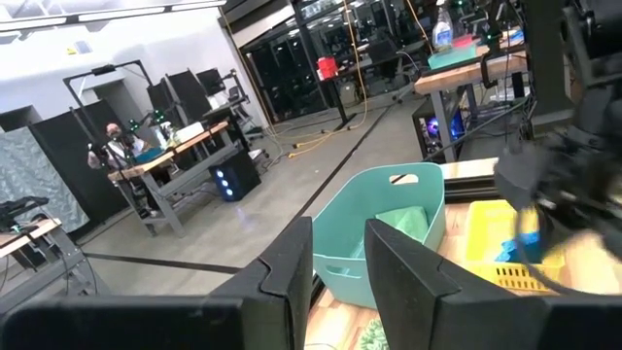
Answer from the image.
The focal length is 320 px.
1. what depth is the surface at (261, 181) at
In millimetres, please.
around 4102 millimetres
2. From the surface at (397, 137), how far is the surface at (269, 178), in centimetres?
around 166.7 centimetres
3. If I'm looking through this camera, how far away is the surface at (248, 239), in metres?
around 2.790 metres
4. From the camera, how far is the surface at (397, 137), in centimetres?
around 351.7 centimetres
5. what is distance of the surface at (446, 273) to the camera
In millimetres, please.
around 66 millimetres
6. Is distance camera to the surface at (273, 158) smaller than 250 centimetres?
no
